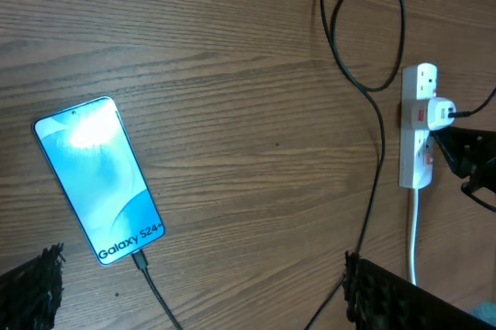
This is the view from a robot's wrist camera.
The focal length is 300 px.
The phone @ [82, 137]: still ahead of the fingertips after they advance 25 cm in the direction they face? (Y/N)
Answer:
N
How far does the phone sit to either side of the jaws? (Unit: centimetres)
Answer:
left: 11.6 cm
